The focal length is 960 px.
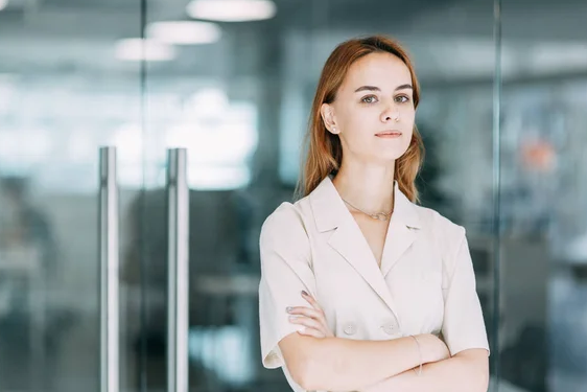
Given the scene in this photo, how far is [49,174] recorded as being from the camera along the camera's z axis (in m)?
3.55

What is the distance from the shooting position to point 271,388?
3767 millimetres

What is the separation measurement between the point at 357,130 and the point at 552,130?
1922 millimetres

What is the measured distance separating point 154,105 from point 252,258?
2.29 ft

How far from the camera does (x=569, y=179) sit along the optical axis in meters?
3.93

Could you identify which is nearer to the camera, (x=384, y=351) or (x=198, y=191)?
(x=384, y=351)

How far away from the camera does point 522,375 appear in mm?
3944

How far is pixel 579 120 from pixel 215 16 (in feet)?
5.02

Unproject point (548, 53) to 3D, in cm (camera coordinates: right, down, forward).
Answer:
(104, -58, 390)

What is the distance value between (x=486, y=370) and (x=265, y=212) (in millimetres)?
1626

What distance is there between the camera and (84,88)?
3564 millimetres

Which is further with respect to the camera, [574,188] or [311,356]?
[574,188]

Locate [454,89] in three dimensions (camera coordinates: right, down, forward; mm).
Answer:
(648, -428, 3852)

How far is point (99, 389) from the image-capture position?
9.07ft

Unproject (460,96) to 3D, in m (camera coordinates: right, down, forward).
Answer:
(0.67, -0.40, 3.86)

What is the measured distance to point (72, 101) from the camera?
11.7 feet

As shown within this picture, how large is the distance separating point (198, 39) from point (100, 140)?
0.54 m

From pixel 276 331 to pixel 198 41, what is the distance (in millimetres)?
1821

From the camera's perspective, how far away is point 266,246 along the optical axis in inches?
85.7

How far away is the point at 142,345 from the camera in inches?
144

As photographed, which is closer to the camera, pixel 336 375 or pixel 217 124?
pixel 336 375
